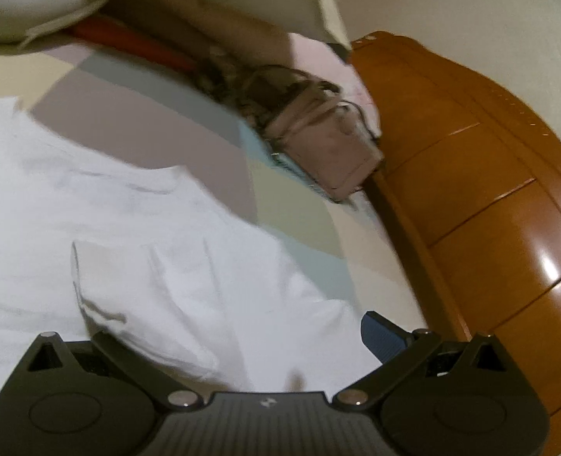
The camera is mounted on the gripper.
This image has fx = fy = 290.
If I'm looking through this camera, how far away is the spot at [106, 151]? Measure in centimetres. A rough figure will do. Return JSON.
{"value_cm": 19}
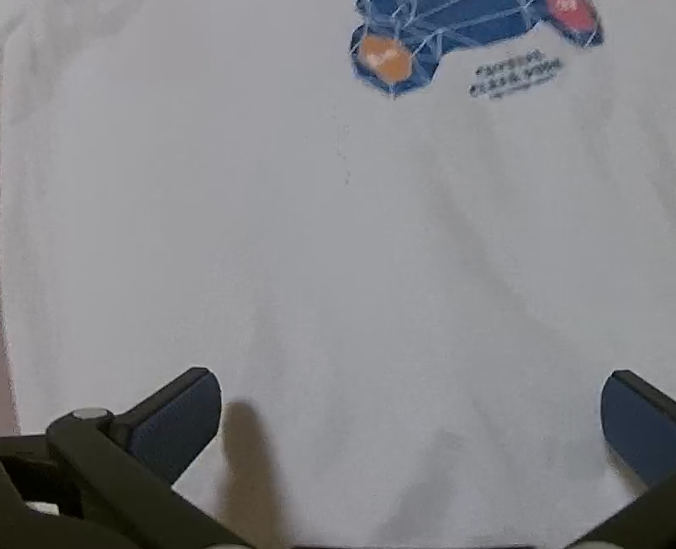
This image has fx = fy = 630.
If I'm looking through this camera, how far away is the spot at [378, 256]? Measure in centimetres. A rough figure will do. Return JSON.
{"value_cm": 19}
